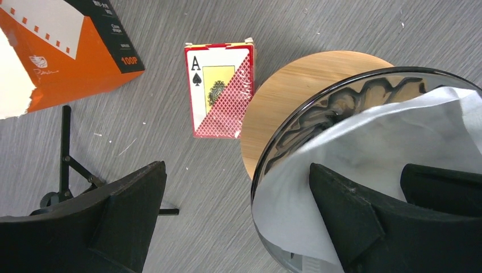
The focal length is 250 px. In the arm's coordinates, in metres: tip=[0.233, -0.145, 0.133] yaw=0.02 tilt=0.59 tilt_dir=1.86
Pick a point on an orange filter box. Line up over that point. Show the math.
Orange filter box: at (71, 58)
Spot straight below the gripper: (244, 150)
Offset right in the picture: about -0.125 m
Offset up in the picture: about 0.064 m
Picture right, in the arm's axes = (cos(yaw), sin(yaw)) = (cos(0.02), sin(0.02)) = (1.000, 0.020)
Picture up, in the arm's axes = (-sin(yaw), cos(yaw)) = (-0.020, 1.000)
Move = offset right * picture right + offset up * picture up = -0.125 * (1.000, 0.020) + 0.064 * (-0.020, 1.000) = (-0.126, 0.061) m
Goal = tip + move = (0.233, -0.145) + (-0.126, 0.061) = (0.107, -0.084) m
Distance to move = sqrt((-0.126)^2 + 0.061^2) = 0.140 m
Lined up already (within 0.02 m)? 0.140 >= 0.02, so no
